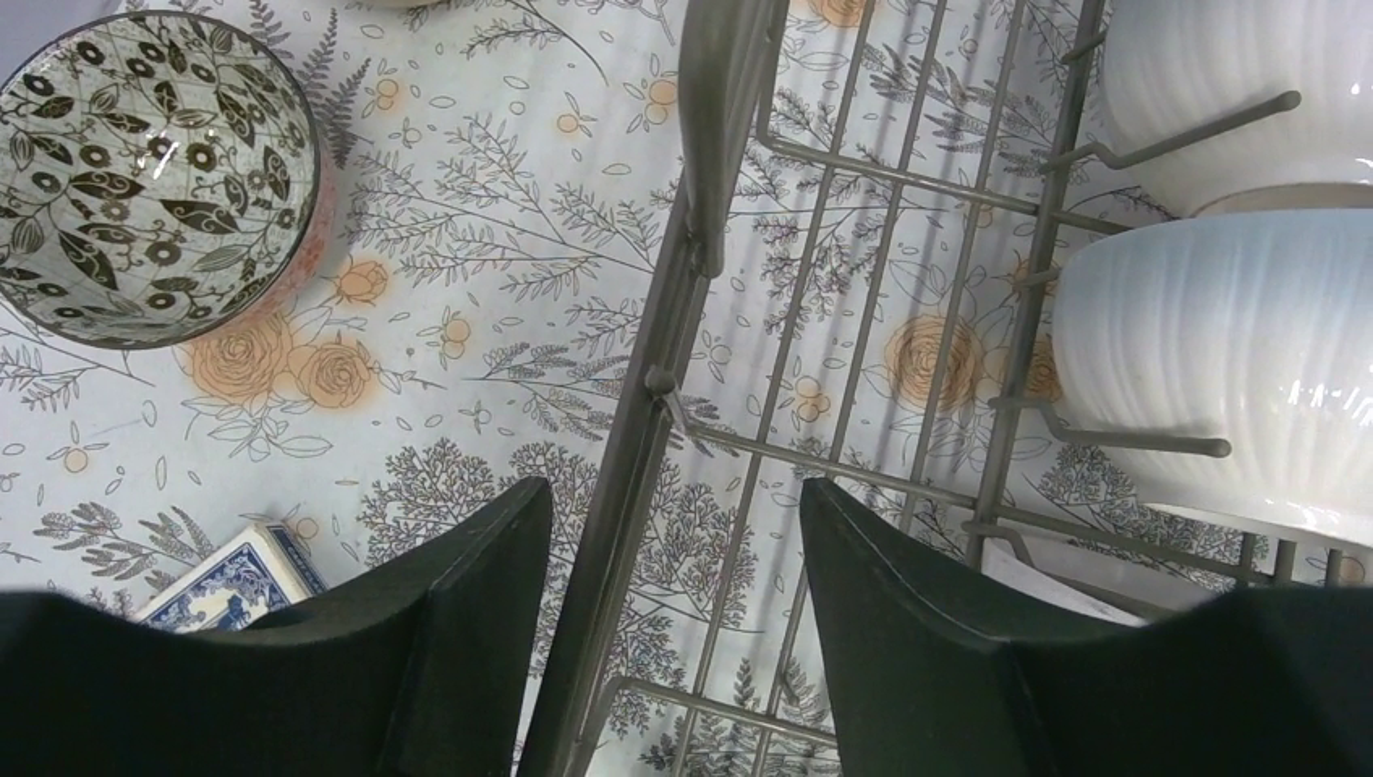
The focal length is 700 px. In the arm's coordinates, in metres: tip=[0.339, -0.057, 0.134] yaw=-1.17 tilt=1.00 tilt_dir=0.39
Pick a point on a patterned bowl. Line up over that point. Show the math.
Patterned bowl: pixel (169, 186)
Where the gripper would land: (678, 483)
Offset right in the image ≈ -0.203 m
Offset up in the image ≈ 0.116 m
Image right, in the arm's axes = (cos(yaw), sin(yaw)) = (cos(-1.17), sin(-1.17)) = (0.390, -0.921)
Image up, in the arm's axes = (-sin(yaw), cos(yaw)) = (0.921, 0.390)
Move = offset right * image right + offset up * image up = -0.203 * (0.390, -0.921) + 0.116 * (0.921, 0.390) = (0.028, 0.232) m
Goal = tip + move = (0.339, -0.057) + (0.028, 0.232) = (0.367, 0.175) m
Length of the move = sqrt(0.028^2 + 0.232^2) = 0.234 m
Lined up to begin with (within 0.02 m)? 0.234 >= 0.02, so no
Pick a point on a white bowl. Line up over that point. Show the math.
White bowl: pixel (1213, 308)
Where the gripper would land: (678, 483)
Offset right in the image ≈ 0.118 m
Offset up in the image ≈ 0.037 m
Image right, in the arm's axes = (cos(yaw), sin(yaw)) = (cos(-1.17), sin(-1.17)) = (0.390, -0.921)
Image up, in the arm's axes = (-sin(yaw), cos(yaw)) = (0.921, 0.390)
Move = offset right * image right + offset up * image up = 0.118 * (0.390, -0.921) + 0.037 * (0.921, 0.390) = (0.080, -0.094) m
Goal = tip + move = (0.339, -0.057) + (0.080, -0.094) = (0.419, -0.151) m
Length of the move = sqrt(0.080^2 + (-0.094)^2) = 0.123 m
Lined up to begin with (within 0.02 m)? 0.123 >= 0.02, so no
